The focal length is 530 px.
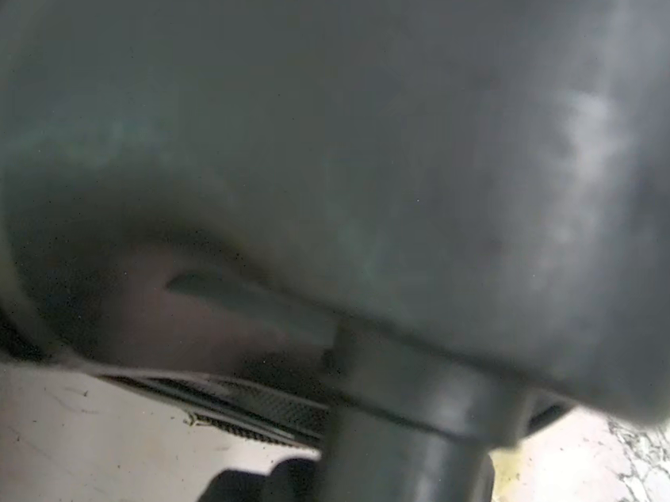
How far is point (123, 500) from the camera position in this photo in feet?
0.879

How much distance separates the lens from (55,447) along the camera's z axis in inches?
11.16

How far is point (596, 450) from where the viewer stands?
0.735ft

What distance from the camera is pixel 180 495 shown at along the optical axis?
0.261 meters
